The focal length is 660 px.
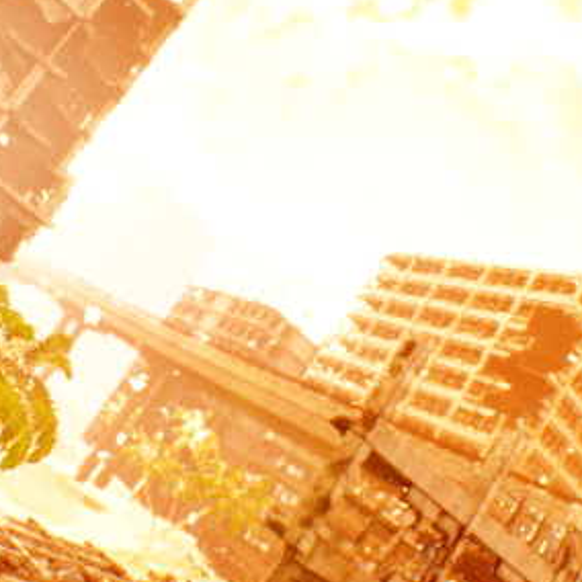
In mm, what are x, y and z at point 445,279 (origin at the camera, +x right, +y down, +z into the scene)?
(16107, -1119, 75099)

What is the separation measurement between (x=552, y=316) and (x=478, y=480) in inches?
2067

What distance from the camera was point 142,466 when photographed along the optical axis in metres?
65.8

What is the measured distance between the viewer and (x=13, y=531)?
36.5 m

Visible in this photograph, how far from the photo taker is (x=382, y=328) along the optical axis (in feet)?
264

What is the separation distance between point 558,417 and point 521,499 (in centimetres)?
4854

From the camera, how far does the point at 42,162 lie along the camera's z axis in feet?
137

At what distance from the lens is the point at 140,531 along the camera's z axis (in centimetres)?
6763

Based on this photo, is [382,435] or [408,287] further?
[408,287]

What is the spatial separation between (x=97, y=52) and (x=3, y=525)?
30.4 meters

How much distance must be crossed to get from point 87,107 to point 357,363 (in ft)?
143

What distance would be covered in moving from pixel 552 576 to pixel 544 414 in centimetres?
4470

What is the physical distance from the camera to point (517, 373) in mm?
68192

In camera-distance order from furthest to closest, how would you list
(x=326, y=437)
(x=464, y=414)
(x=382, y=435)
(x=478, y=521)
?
(x=464, y=414), (x=326, y=437), (x=478, y=521), (x=382, y=435)

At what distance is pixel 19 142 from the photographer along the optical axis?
134ft

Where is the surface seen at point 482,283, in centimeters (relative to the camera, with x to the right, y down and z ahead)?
(1898, -63, 7172)

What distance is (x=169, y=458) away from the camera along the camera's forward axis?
6925 cm

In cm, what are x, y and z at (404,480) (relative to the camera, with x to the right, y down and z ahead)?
(300, 528, 1887)

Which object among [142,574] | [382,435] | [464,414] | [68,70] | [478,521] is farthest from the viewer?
[464,414]

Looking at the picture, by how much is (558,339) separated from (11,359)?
194 feet

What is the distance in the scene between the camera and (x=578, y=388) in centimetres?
7152

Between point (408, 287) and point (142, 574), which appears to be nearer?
point (142, 574)

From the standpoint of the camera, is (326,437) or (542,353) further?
(542,353)
